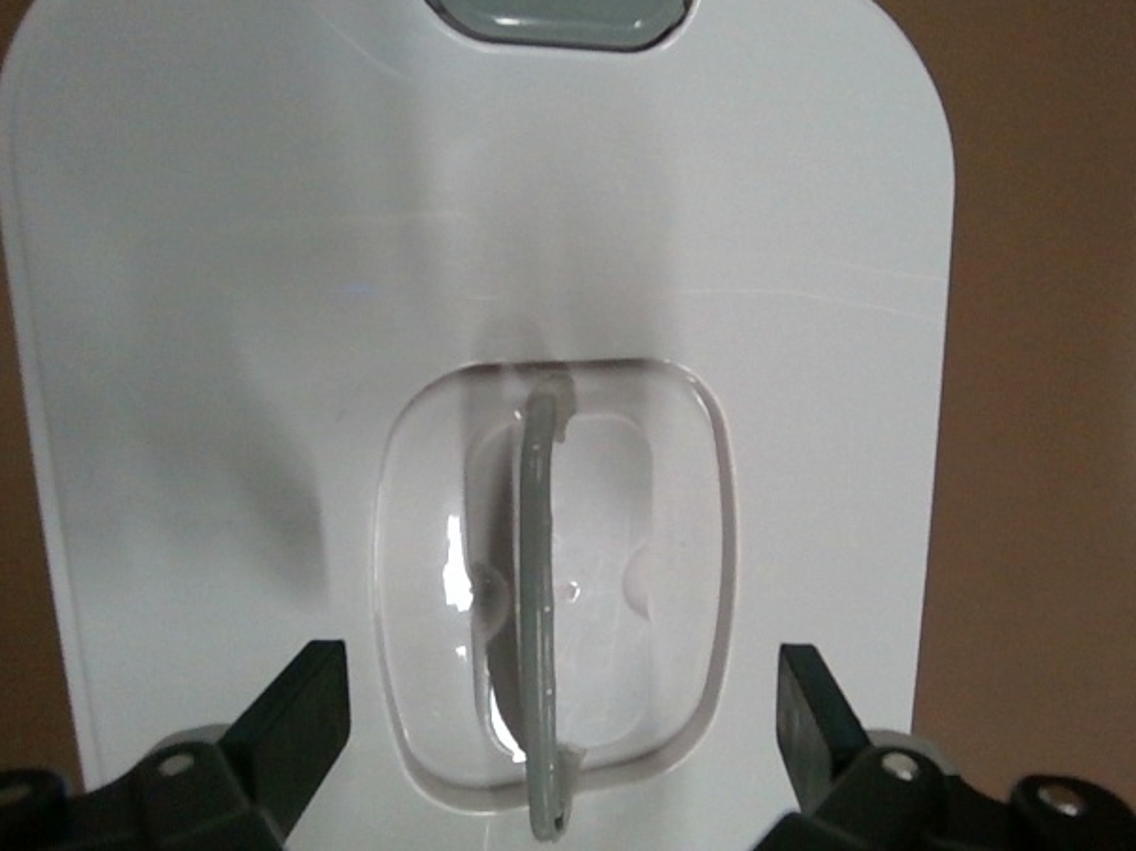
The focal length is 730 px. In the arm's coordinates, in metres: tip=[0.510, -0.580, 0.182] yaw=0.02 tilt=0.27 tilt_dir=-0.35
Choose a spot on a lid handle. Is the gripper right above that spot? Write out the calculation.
Lid handle: at (539, 586)
Where the gripper would land: (539, 616)
Offset right in the picture ≈ 0.000 m
Offset up in the picture ≈ 0.008 m
Picture right, in the arm's axes = (cos(yaw), sin(yaw)) = (cos(0.02), sin(0.02)) = (1.000, 0.020)
Picture up, in the arm's axes = (-sin(yaw), cos(yaw)) = (-0.020, 1.000)
Move = offset right × picture right + offset up × picture up = 0.000 × (1.000, 0.020) + 0.008 × (-0.020, 1.000) = (0.000, 0.008) m
Target = tip + move = (0.510, -0.580) + (0.000, 0.008) = (0.510, -0.572) m
Distance to move = √(0.000² + 0.008²) = 0.008 m
Lined up (within 0.02 m)? 0.008 < 0.02, so yes
